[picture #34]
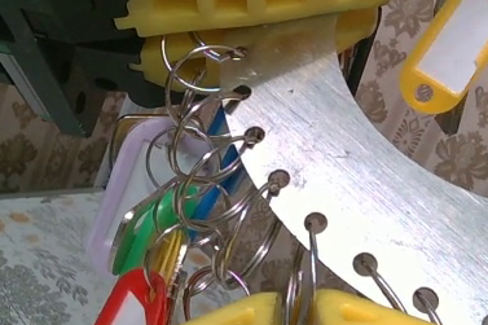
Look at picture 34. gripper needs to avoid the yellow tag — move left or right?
left
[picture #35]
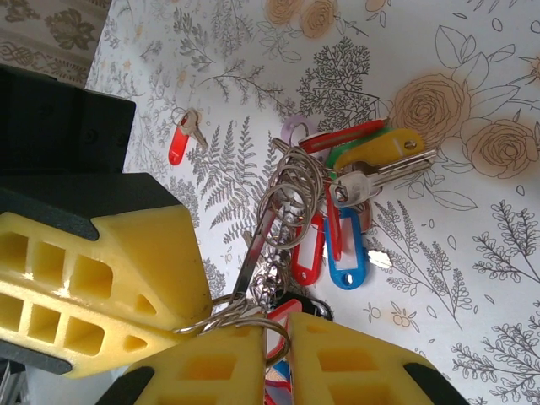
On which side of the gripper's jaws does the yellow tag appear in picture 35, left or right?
right
